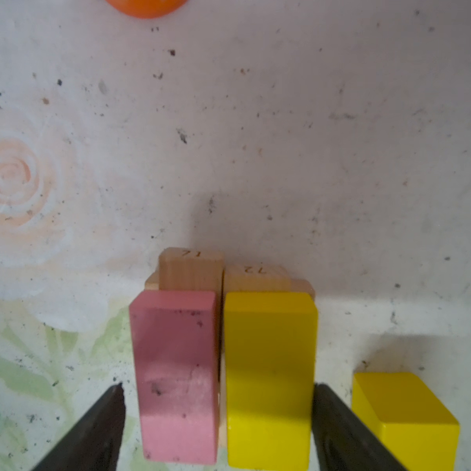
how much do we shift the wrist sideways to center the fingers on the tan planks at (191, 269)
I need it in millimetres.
left: 9 mm
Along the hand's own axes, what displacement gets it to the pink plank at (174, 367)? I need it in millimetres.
left: 14 mm, then up: 11 mm, then forward: 4 mm
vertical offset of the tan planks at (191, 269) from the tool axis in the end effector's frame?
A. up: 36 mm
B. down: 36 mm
A
